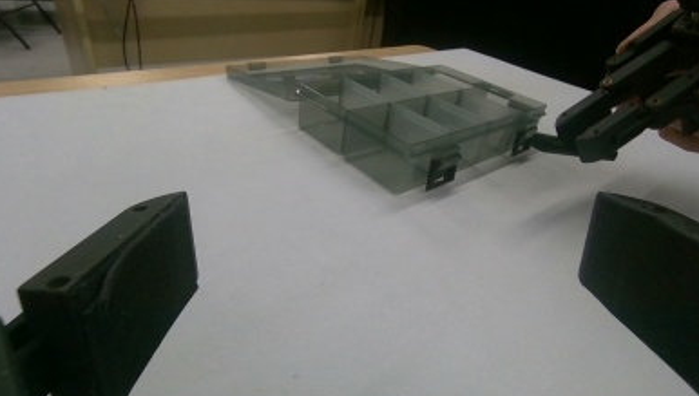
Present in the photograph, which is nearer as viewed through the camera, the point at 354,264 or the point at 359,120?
the point at 354,264

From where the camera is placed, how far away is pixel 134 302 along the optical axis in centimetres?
6.8

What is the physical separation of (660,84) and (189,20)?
1.534 metres

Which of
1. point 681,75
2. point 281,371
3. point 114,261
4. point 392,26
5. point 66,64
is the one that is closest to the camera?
point 114,261

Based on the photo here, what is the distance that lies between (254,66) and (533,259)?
363 mm

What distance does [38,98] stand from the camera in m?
0.338

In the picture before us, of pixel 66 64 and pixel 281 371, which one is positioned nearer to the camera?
pixel 281 371

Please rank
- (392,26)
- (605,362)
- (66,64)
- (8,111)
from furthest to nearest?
(66,64)
(392,26)
(8,111)
(605,362)

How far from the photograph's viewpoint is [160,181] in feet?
0.856

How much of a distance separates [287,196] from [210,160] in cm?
7.1

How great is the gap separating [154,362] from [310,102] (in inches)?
8.76

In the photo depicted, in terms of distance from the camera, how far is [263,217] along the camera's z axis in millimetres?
244

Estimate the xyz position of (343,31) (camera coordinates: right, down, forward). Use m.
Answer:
(-0.030, -0.788, 1.849)

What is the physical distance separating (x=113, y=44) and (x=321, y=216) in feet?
4.795

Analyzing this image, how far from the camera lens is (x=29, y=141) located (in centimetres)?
28.0

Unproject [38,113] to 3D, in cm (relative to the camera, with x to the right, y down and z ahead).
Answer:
(-25.7, -7.1, 31.8)

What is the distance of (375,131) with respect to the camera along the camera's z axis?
0.899 ft

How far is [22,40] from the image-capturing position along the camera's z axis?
239.5cm

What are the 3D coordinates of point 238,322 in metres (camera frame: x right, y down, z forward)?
(-0.051, 0.058, 0.180)

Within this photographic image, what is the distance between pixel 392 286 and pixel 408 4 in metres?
1.462

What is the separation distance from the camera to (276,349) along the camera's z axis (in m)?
0.171

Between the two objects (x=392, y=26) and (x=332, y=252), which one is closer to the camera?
(x=332, y=252)

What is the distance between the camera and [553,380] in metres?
0.177
